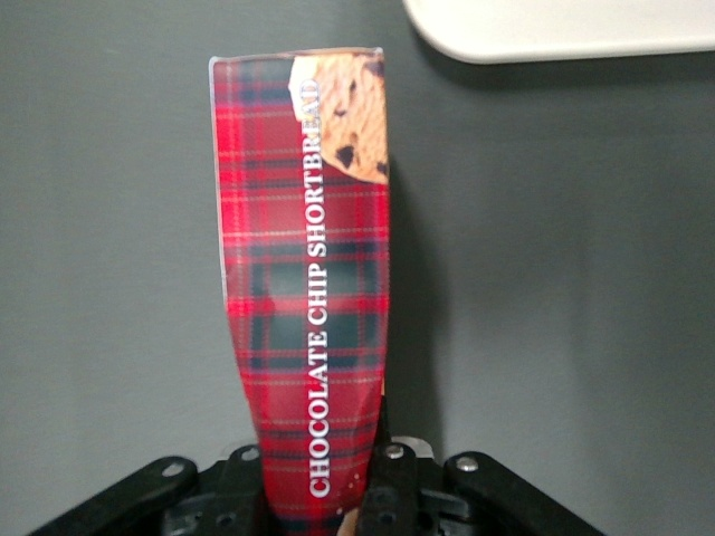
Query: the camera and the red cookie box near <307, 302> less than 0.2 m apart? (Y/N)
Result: Y
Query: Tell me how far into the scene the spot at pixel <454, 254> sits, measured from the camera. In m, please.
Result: Depth: 0.183 m.
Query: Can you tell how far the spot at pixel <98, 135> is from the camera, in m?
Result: Looks like 0.192 m.
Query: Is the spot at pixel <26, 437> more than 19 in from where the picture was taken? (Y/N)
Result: N
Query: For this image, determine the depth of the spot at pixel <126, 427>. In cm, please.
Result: I'd say 20.3 cm.
